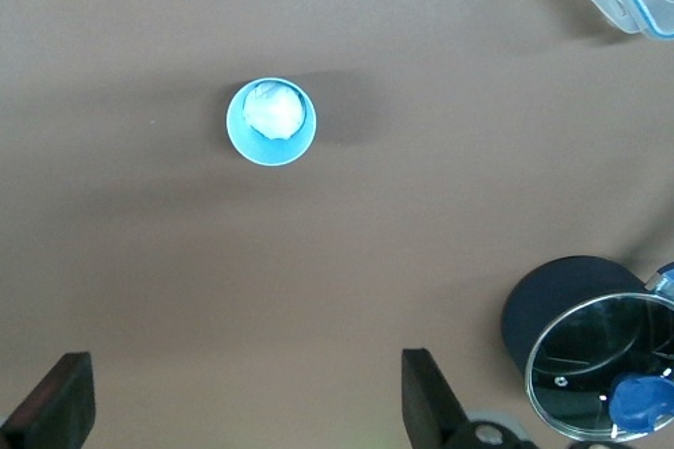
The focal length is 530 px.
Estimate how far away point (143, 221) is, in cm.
56.9
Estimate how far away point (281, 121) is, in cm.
51.7
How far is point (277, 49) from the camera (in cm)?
50.9
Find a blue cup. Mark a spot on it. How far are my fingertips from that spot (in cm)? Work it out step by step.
Where the fingertips would meet: at (249, 357), depth ≈ 16.4 cm
Blue cup: at (263, 151), depth ≈ 50.7 cm
Forward = object depth - fingertip depth = 50.7 - 16.4 = 34.3 cm
Right of the fingertips ≈ -0.9 cm
Down from the fingertips ≈ -7.4 cm
Distance = sqrt(forward^2 + right^2 + down^2) = sqrt(34.3^2 + (-0.9)^2 + (-7.4)^2) = 35.1 cm
